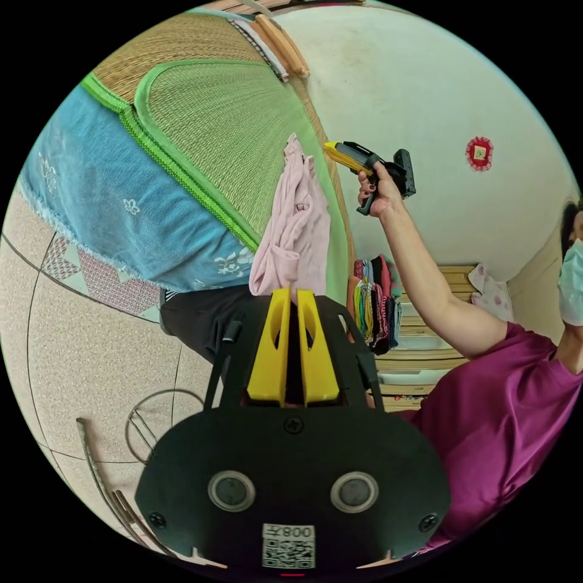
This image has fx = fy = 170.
1. whats closer to the camera point [238, 214] or point [170, 419]
[A] point [170, 419]
[B] point [238, 214]
[B] point [238, 214]
2. Can you tell how far point [243, 248] is from the camera?
[A] 28.9 cm
[B] 119.9 cm
[C] 58.9 cm
[D] 14.2 cm
[A] 28.9 cm
3. Tell me the distance from the camera to point [218, 257].
[A] 14.6 cm
[B] 28.5 cm
[B] 28.5 cm
